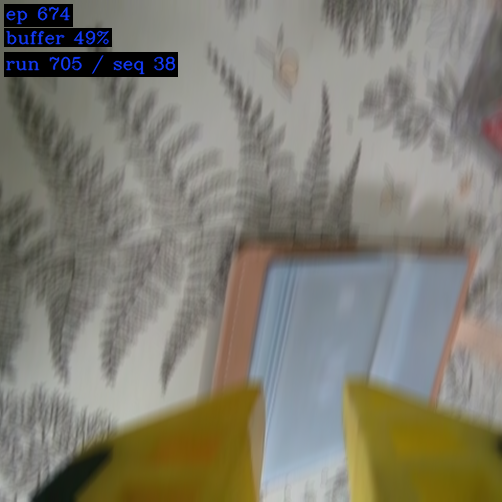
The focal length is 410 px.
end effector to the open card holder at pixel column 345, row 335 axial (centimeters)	6.5
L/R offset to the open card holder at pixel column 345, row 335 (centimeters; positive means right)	+1.8
